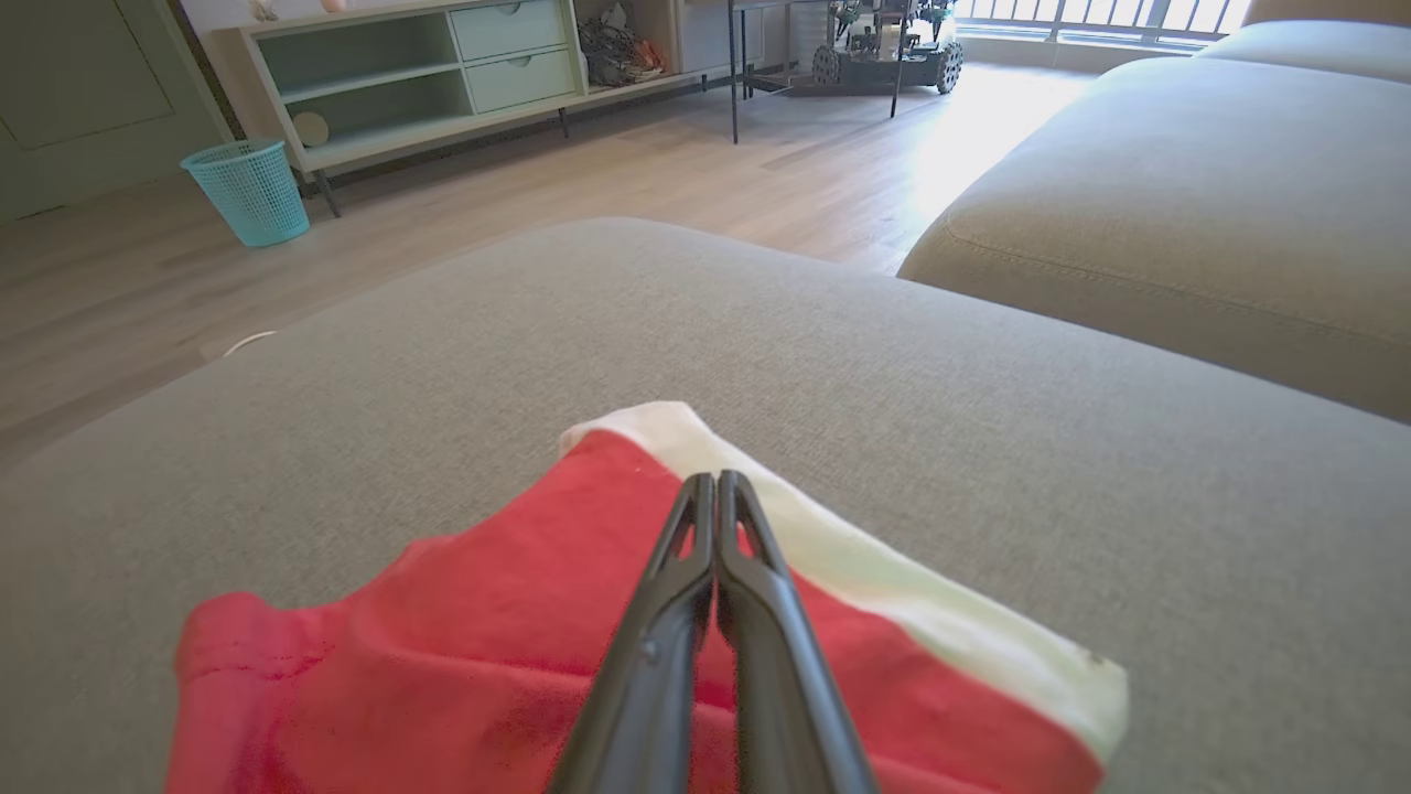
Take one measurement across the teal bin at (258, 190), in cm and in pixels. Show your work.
True size ≈ 22.5 cm
Opposite edges: (214, 205), (294, 179)
Apparent size = √((294 - 214)² + (205 - 179)²) = 84 px
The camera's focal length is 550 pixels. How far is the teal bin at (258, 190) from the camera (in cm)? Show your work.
Depth = focal length × true size / apparent size = 550 × 22.5 / 84 = 147.3 cm
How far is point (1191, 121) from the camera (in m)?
0.661
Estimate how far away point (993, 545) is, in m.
0.174
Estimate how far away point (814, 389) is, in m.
0.246
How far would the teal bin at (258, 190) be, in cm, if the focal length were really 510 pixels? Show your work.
Depth = focal length × true size / apparent size = 510 × 22.5 / 84 = 136.6 cm
